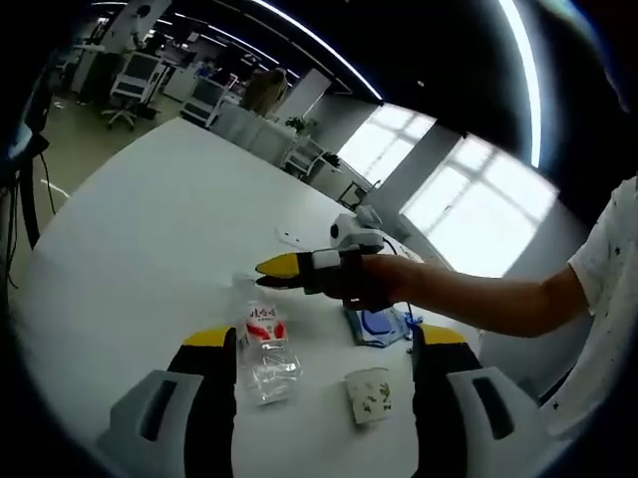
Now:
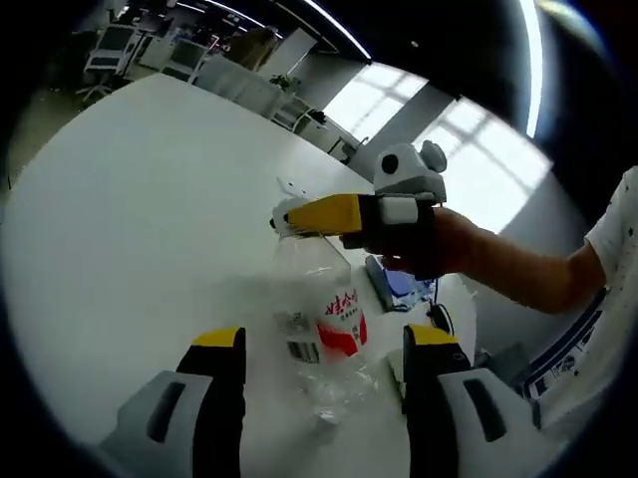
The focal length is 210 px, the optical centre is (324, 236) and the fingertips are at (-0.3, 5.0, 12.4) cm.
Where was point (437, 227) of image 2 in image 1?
[366, 267]
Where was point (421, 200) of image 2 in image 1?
[346, 251]
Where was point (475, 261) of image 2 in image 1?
[413, 289]
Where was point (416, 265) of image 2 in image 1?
[365, 300]
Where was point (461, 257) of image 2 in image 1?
[400, 287]
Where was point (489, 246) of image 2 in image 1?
[426, 276]
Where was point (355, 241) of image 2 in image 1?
[312, 287]
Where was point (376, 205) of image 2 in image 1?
[310, 258]
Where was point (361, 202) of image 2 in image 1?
[298, 258]
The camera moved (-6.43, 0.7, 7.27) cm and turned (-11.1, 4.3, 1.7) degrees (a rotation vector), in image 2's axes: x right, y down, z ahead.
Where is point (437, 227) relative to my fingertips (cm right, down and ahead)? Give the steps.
In image 1: (366, 267)
Lens distortion: too large to triangulate
Depth ≈ 19.2 cm
Right of the camera ≈ 11.4 cm
Down from the camera ≈ -0.9 cm
From the fingertips = (right, down, depth) - fingertips = (11.4, -0.9, 19.2) - (-0.3, 5.0, 12.4) = (11.7, -5.9, 6.8) cm
If I closed now, would that point be between the fingertips? no
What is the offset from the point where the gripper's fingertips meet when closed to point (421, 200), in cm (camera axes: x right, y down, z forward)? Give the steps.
In image 1: (346, 251)
Lens distortion: too large to triangulate
Depth ≈ 17.4 cm
Right of the camera ≈ 8.7 cm
Down from the camera ≈ -3.2 cm
From the fingertips = (right, down, depth) - fingertips = (8.7, -3.2, 17.4) - (-0.3, 5.0, 12.4) = (9.0, -8.2, 5.0) cm
If I closed now, would that point be between the fingertips? no
